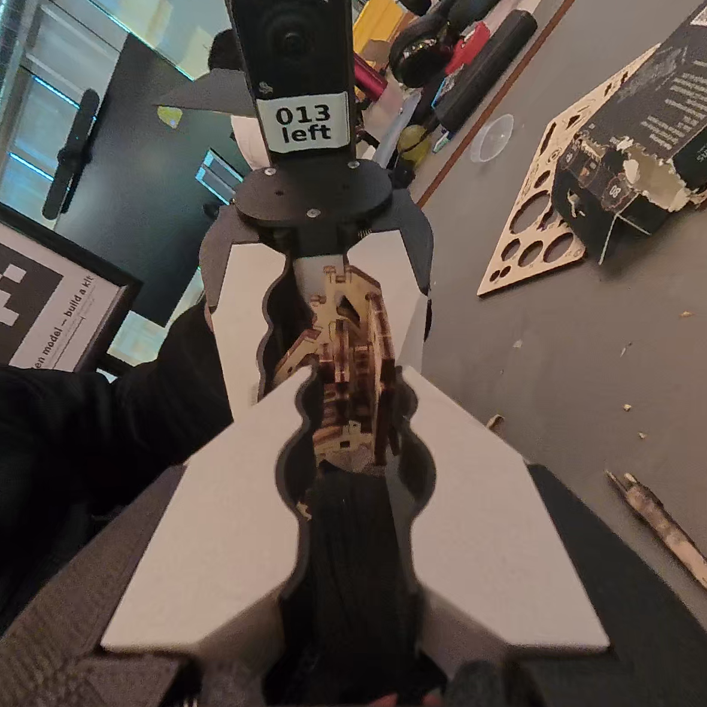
The picture puts the model at (351, 383) at a depth of fourteen centimetres.
When the point at (529, 203) and the point at (42, 640) are compared by camera distance, the farther is the point at (529, 203).
In the real scene, the model at (351, 383) and the point at (292, 212) are separated by eleven centimetres, point to point.
Along the camera's viewing axis, the point at (292, 212) is twenty-two centimetres out.
From the look of it, the point at (181, 276) is three hundred seventy-five centimetres from the camera.
Measured in 3D, the distance from the point at (140, 258) to the point at (42, 640) is four hundred centimetres.
The distance between the lens and the point at (66, 287) is sixty-eight centimetres.
Seen from the camera, the point at (140, 258) lies at a depth of three hundred sixty-nine centimetres.
